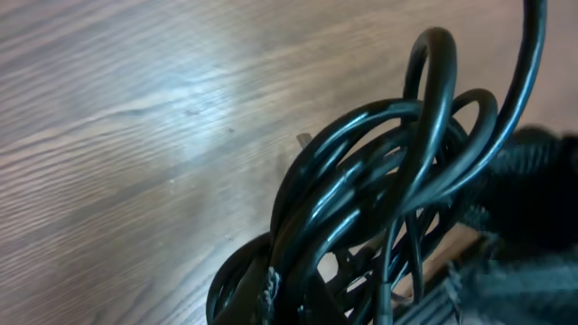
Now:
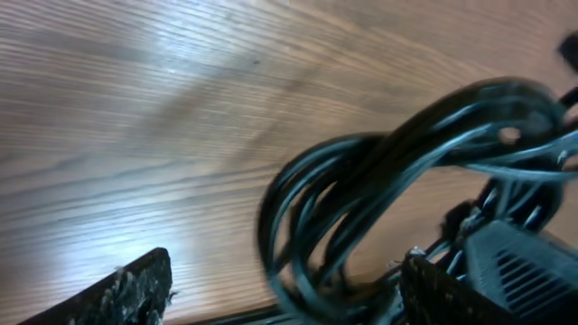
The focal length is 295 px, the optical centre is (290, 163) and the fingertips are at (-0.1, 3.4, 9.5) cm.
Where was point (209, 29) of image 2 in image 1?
[181, 131]
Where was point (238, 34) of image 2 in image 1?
[205, 120]
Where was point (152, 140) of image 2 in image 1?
[188, 241]
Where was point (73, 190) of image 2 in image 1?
[157, 313]
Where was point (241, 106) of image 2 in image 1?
[239, 171]
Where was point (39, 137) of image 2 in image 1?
[112, 288]
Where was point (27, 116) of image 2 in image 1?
[95, 279]
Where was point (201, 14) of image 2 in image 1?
[167, 126]
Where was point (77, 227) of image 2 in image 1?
out of view
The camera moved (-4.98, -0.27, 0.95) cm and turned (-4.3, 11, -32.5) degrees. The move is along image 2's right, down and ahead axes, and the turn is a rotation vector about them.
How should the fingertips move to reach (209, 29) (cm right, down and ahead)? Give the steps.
Match in image 1: (181, 131)
Lens distortion: small
Without the rotation = (181, 131) rotated by (4.3, -11, 32.5) degrees = (157, 29)
Parallax in x = 157 - 209 = -52 px
Pixels from centre = 157 - 290 = -133 px
Depth = (focal length × move right - pixels from centre × move ahead) / parallax = (295 × (-4.98) - (-133) × 0.95) / (-52) = (-1469.1 - (-126.35)) / (-52) = -1342.75 / (-52) = 25.8 cm
Right of the camera = (x - centre x) × depth / focal length = (209 - 290) × 25.8 / 295 = -7.1 cm
Down from the camera = (y - centre y) × depth / focal length = (29 - 163) × 25.8 / 295 = -11.7 cm
Offset = (right, down, depth) - fingertips = (-7.1, -11.7, 25.8) - (-0.1, 3.4, 9.5) = (-7.0, -15.1, 16.3) cm
Is that point where the fingertips would close? no
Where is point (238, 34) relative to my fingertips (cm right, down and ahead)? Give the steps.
Match in image 1: (205, 120)
Lens distortion: small
Without the rotation = (205, 120) rotated by (4.3, -11, 32.5) degrees = (188, 35)
Parallax in x = 188 - 238 = -50 px
Pixels from centre = 188 - 290 = -102 px
Depth = (focal length × move right - pixels from centre × move ahead) / parallax = (295 × (-4.98) - (-102) × 0.95) / (-50) = (-1469.1 - (-96.9)) / (-50) = -1372.2 / (-50) = 27.4 cm
Right of the camera = (x - centre x) × depth / focal length = (238 - 290) × 27.4 / 295 = -4.8 cm
Down from the camera = (y - centre y) × depth / focal length = (34 - 163) × 27.4 / 295 = -12.0 cm
Offset = (right, down, depth) - fingertips = (-4.8, -12.0, 27.4) - (-0.1, 3.4, 9.5) = (-4.7, -15.4, 17.9) cm
Is that point where the fingertips would close? no
